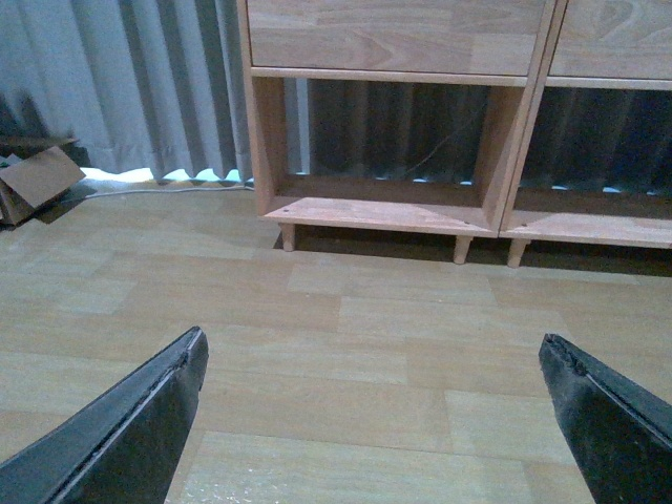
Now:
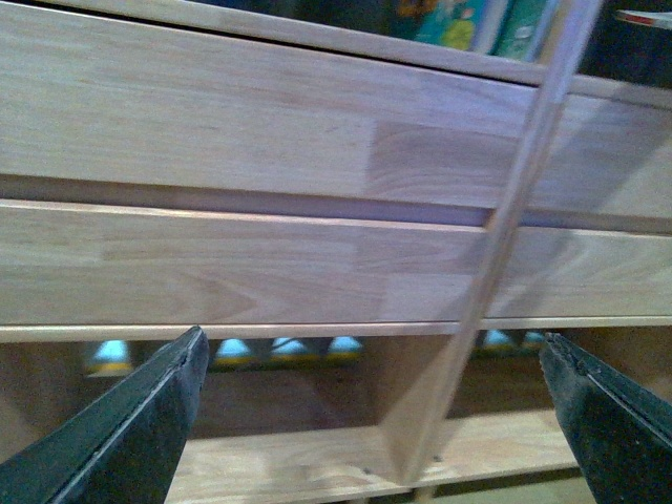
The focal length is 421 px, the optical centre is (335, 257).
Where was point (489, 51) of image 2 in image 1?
out of view
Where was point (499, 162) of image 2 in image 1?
out of view
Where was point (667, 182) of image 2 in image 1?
out of view
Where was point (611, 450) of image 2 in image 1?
on the gripper
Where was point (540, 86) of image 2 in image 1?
out of view
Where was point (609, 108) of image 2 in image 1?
out of view
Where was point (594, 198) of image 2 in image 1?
out of view
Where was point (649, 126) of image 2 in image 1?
out of view
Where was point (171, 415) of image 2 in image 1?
on the gripper
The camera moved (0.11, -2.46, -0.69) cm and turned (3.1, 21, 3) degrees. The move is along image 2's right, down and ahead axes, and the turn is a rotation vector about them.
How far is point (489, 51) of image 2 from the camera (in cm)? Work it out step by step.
Same point in image 1: out of view, so can't triangulate
Estimated depth ≈ 44.8 cm
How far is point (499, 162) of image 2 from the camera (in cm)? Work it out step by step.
Same point in image 1: out of view, so can't triangulate
Estimated depth ≈ 43.7 cm
